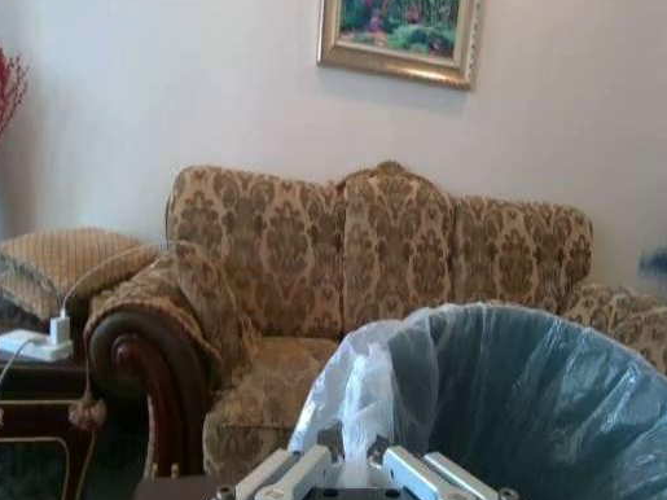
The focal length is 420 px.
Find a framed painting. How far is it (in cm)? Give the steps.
Location: (412, 31)
Edges: (321, 30), (476, 37)
Span in pixels = sqrt((476 - 321)^2 + (37 - 30)^2) = 155 px
Actual span: about 79.8 cm
Depth = focal length * actual span / span in pixels = 420 * 79.8 / 155 = 216.2 cm
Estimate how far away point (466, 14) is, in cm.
212.0
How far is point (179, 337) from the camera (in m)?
1.24
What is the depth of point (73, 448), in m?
1.29
